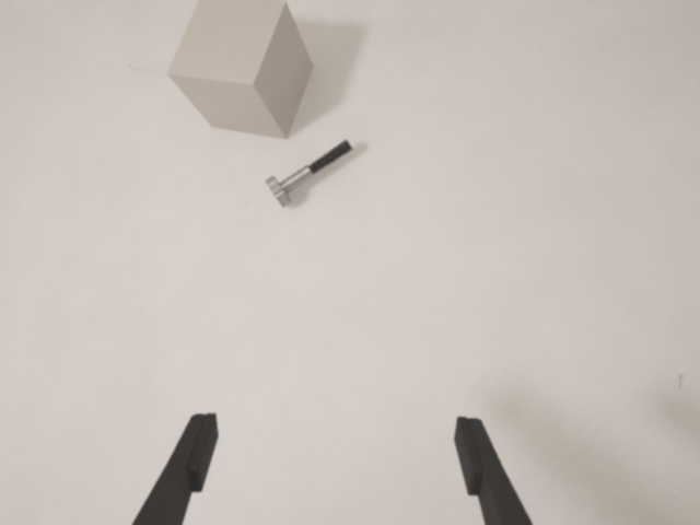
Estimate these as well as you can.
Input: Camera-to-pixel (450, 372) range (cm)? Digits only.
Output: 19.4
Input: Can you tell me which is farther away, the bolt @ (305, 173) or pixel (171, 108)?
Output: pixel (171, 108)
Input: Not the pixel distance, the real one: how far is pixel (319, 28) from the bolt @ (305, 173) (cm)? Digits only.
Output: 8.6
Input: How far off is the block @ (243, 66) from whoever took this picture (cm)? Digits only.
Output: 20.8
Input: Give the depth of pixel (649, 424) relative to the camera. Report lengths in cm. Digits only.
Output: 17.5
